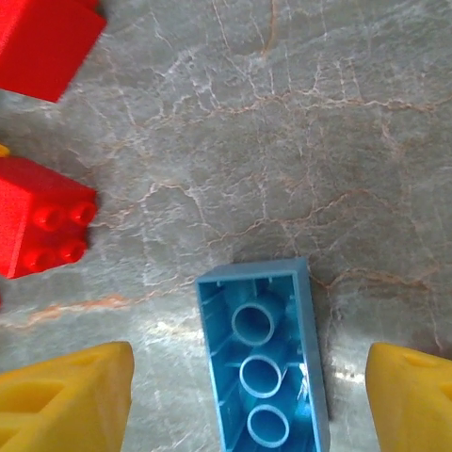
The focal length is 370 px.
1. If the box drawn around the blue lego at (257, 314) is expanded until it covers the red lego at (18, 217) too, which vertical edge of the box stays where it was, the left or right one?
right
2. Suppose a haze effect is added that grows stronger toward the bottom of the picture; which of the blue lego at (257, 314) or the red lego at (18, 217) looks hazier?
the blue lego
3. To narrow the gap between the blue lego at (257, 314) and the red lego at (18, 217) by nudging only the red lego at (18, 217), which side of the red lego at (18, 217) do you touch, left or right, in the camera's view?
left
